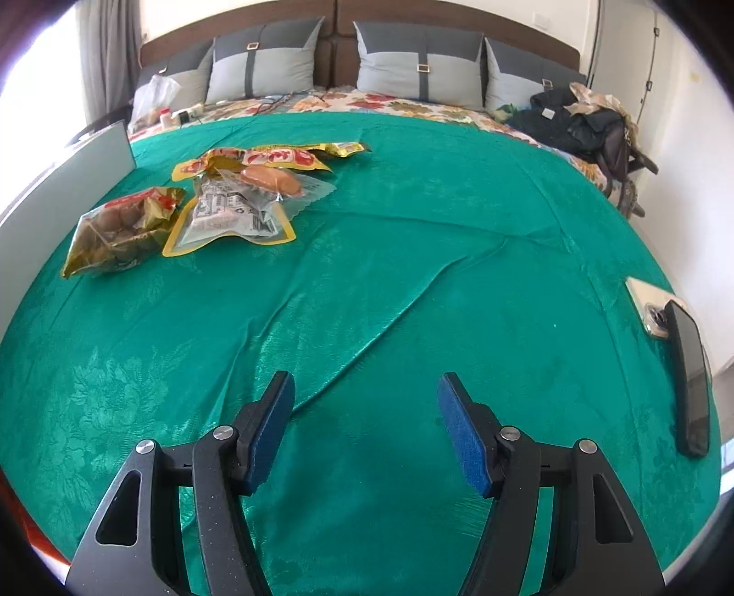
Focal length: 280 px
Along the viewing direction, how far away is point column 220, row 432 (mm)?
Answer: Around 73 millimeters
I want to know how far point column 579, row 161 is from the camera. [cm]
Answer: Around 72.5 centimeters
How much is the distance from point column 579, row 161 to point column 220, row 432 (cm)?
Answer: Around 121.9 centimeters
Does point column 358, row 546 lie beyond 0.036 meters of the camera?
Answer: Yes
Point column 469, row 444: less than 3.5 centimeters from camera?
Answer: No
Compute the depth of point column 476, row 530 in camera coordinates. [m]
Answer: Around 0.090 meters
